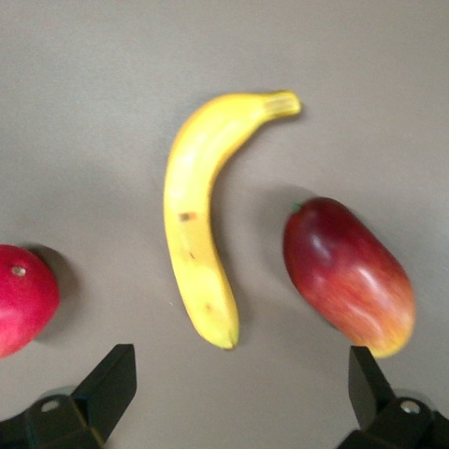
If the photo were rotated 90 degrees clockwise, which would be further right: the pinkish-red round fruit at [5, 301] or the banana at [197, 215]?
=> the banana
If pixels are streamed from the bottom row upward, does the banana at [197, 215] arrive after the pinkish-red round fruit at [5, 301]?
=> yes
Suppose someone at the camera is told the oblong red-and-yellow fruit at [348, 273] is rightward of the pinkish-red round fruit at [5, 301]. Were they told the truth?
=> yes
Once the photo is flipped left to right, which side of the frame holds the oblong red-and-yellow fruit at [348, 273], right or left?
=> left
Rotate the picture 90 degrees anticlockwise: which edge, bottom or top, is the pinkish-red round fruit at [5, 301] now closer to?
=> bottom
